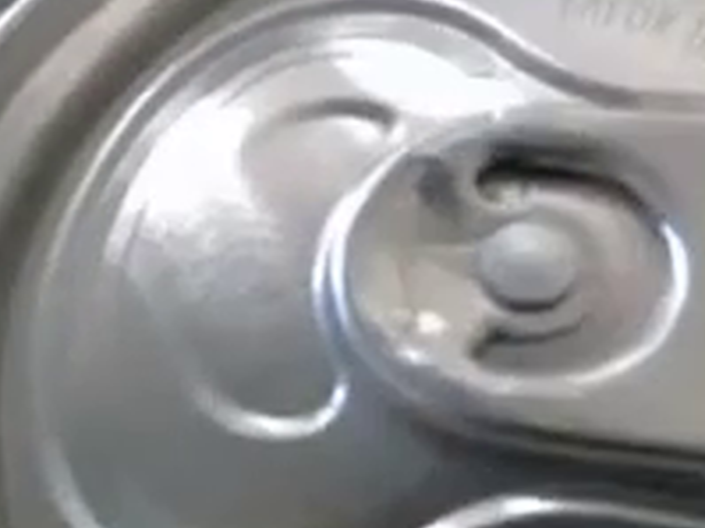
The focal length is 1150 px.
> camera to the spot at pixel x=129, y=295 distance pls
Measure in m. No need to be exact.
0.07 meters
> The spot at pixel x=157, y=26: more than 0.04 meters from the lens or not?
yes
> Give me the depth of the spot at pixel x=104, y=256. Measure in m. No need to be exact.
0.07 meters
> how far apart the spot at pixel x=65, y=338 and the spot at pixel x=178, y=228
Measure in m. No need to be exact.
0.01 meters
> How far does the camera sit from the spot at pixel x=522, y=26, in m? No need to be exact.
0.07 meters
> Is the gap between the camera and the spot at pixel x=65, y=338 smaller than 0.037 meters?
no
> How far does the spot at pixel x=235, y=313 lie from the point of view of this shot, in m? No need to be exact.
0.07 meters
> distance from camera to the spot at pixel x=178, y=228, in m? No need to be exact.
0.07 meters
